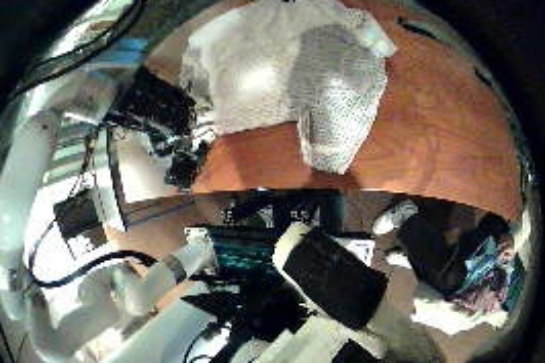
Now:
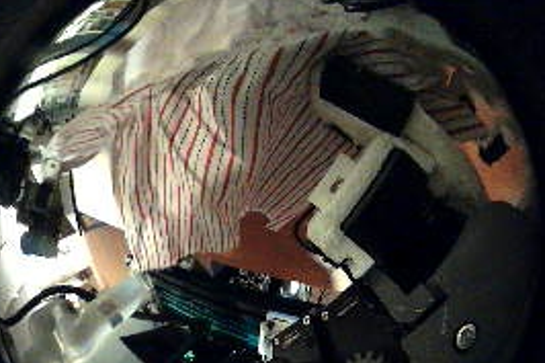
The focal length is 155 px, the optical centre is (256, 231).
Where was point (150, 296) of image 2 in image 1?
[210, 256]
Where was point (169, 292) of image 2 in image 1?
[227, 248]
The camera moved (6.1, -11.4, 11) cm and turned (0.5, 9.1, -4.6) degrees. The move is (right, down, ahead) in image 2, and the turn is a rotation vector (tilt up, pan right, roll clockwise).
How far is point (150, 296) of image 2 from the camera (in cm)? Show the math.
Match in image 1: (210, 256)
Lens distortion: too large to triangulate
Depth by eye ≈ 38.5 cm
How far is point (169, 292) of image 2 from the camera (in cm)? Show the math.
Match in image 1: (227, 248)
Lens distortion: too large to triangulate
Depth by eye ≈ 35.9 cm
